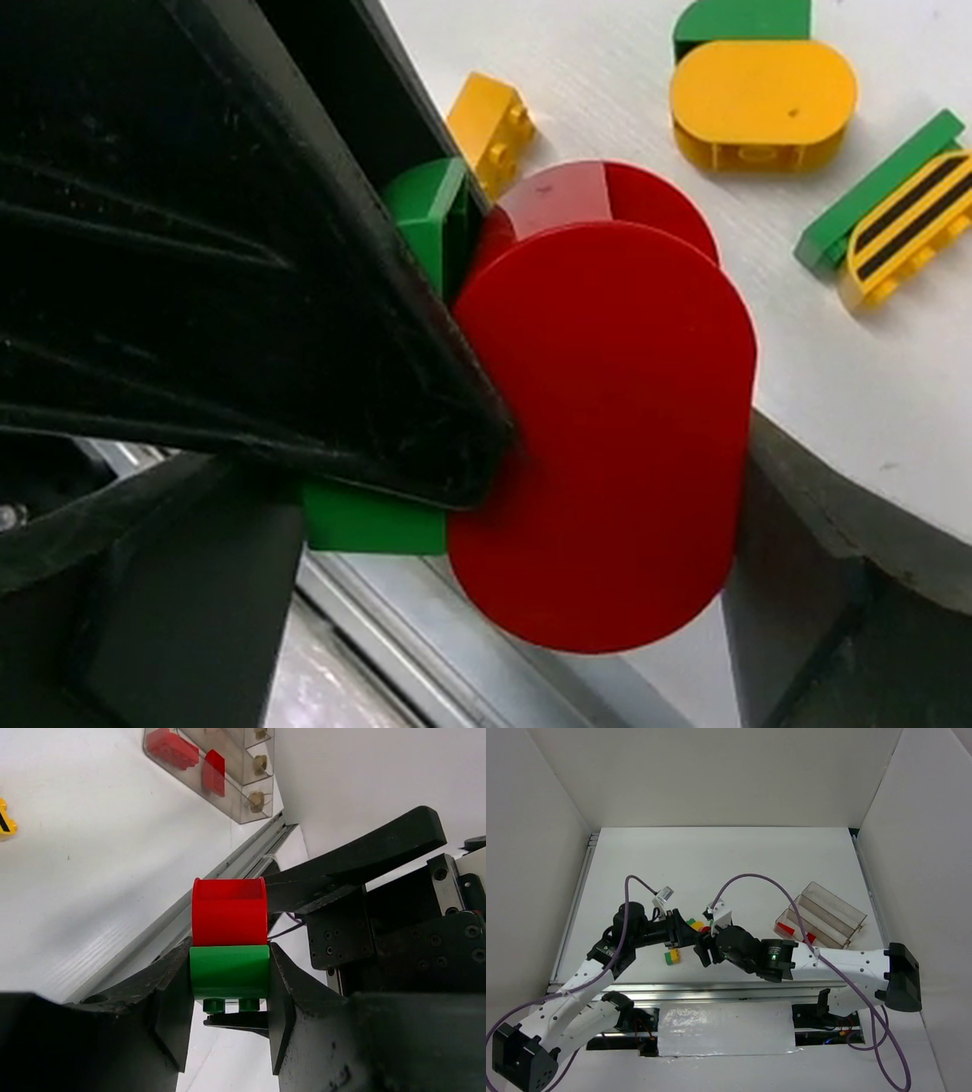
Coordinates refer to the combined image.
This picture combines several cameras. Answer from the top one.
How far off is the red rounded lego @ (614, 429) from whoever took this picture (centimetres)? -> The camera sees the red rounded lego @ (614, 429) at a depth of 11.5 centimetres.
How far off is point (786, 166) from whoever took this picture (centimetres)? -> The camera sees point (786, 166) at a depth of 32.6 centimetres.
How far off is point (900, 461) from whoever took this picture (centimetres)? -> The camera sees point (900, 461) at a depth of 30.8 centimetres.
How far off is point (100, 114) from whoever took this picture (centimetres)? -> The camera sees point (100, 114) at a depth of 9.4 centimetres.
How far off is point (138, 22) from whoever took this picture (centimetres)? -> The camera sees point (138, 22) at a depth of 8.9 centimetres.
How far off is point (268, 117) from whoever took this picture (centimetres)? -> The camera sees point (268, 117) at a depth of 9.3 centimetres.
